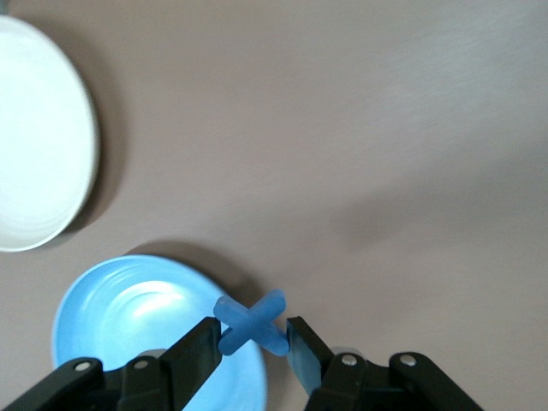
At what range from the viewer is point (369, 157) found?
235 millimetres

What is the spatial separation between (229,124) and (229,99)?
0.019 meters

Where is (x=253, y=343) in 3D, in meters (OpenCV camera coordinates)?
(-0.017, 0.105, 0.253)

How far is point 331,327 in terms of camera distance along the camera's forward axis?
25.8cm

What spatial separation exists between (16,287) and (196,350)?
310 mm

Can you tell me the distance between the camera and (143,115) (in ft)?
0.892

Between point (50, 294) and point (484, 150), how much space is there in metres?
0.393

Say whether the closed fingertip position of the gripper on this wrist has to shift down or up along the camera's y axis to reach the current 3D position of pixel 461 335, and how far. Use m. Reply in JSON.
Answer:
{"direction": "down", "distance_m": 0.033}

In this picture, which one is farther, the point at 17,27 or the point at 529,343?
the point at 17,27

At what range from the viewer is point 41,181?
30.3 cm

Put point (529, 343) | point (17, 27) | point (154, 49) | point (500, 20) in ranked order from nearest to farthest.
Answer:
point (500, 20)
point (529, 343)
point (154, 49)
point (17, 27)

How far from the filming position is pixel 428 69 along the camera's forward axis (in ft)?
0.719

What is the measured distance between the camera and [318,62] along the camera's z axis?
9.24 inches

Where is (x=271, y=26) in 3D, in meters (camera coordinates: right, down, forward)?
(-0.003, -0.131, 0.239)

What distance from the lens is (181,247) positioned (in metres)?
0.279

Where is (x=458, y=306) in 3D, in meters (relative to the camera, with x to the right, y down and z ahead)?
(0.130, 0.071, 0.234)

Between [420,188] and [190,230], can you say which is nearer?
[420,188]

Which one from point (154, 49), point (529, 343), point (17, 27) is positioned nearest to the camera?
point (529, 343)

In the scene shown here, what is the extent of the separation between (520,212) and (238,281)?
208mm

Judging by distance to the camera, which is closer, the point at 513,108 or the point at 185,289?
the point at 513,108

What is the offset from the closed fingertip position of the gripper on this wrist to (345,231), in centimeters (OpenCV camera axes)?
(6.2, -4.1, 8.2)

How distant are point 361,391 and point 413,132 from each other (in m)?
0.178

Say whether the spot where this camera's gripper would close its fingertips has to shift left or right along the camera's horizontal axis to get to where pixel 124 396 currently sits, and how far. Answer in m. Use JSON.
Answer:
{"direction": "left", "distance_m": 0.031}

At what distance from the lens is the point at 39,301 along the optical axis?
32.5 centimetres

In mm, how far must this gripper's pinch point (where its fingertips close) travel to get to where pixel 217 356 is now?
24

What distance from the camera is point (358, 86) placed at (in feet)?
0.757

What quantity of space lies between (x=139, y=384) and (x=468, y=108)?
23.7 centimetres
